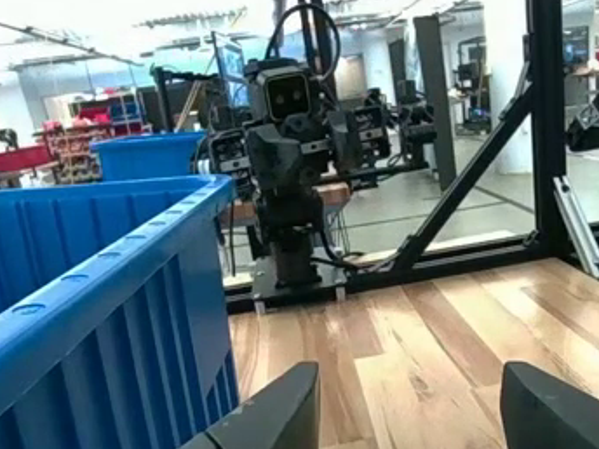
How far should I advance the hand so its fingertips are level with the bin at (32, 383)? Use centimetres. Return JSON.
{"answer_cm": 4}
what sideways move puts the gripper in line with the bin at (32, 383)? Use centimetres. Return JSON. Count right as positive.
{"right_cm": -11}
